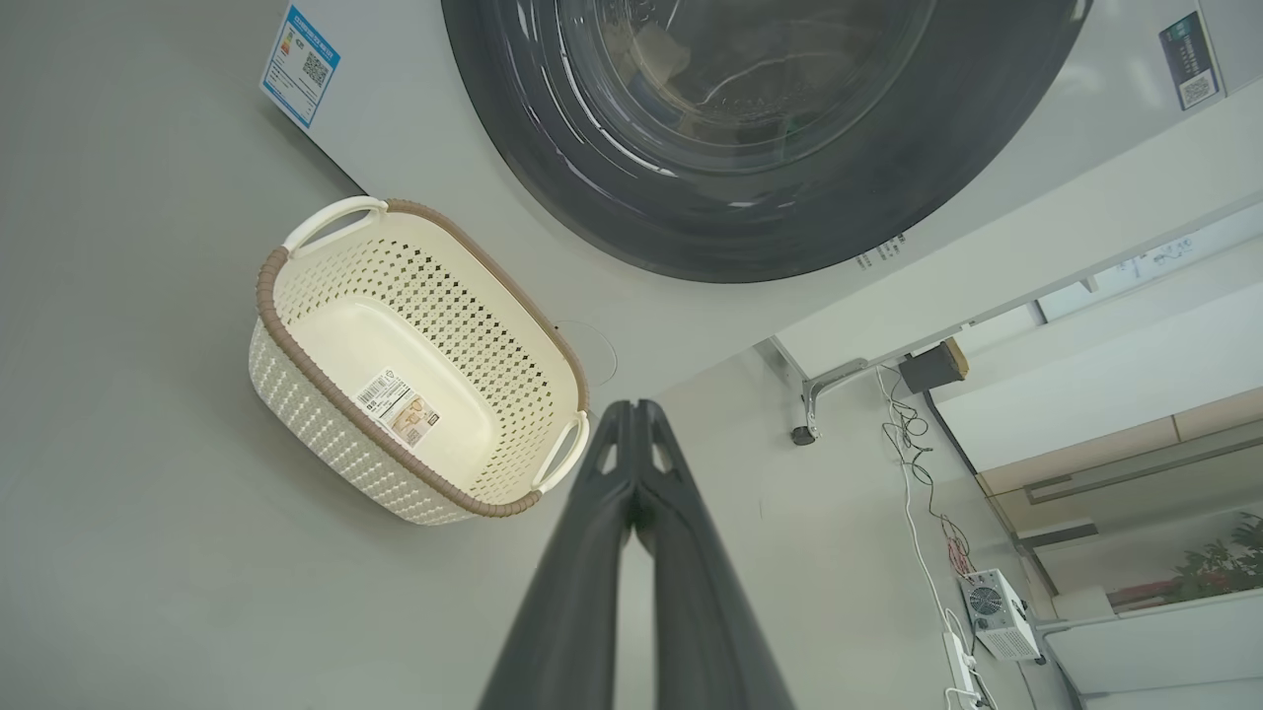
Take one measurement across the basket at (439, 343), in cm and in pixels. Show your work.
Physical size: about 24.3 cm
Endpoints: (323, 460), (507, 276)
Size in pixels = sqrt((507 - 323)^2 + (460 - 276)^2) = 260 px
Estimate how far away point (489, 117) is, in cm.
44.9
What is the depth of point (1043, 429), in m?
3.332
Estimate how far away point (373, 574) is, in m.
0.431
